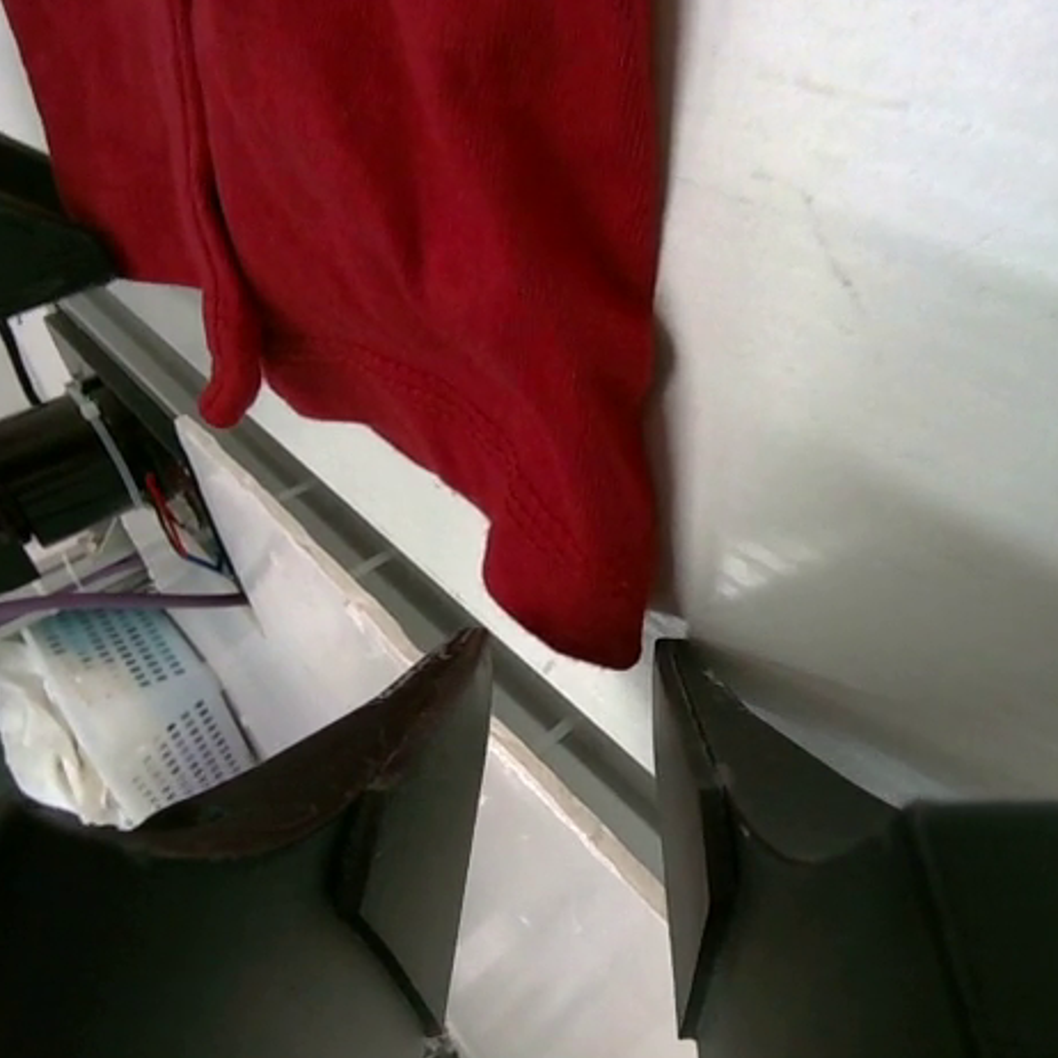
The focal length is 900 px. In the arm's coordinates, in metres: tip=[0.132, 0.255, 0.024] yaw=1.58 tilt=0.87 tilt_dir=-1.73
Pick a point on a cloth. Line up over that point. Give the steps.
Cloth: at (404, 186)
Spot straight below the gripper: (573, 655)
Gap right in the picture ≈ -0.036 m
Gap up in the picture ≈ 0.066 m
Picture right, in the arm's axes = (cos(yaw), sin(yaw)) = (cos(1.58), sin(1.58)) = (-0.009, 1.000)
Picture up, in the arm's axes = (-sin(yaw), cos(yaw)) = (-1.000, -0.009)
Move = gap right × picture right + gap up × picture up = -0.036 × (-0.009, 1.000) + 0.066 × (-1.000, -0.009) = (-0.066, -0.037) m
New position = tip + move = (0.132, 0.255) + (-0.066, -0.037) = (0.066, 0.218) m
Distance to move = √((-0.066)² + (-0.037)²) = 0.076 m
Lined up before moving (within 0.02 m)? 0.076 ≥ 0.02, so no
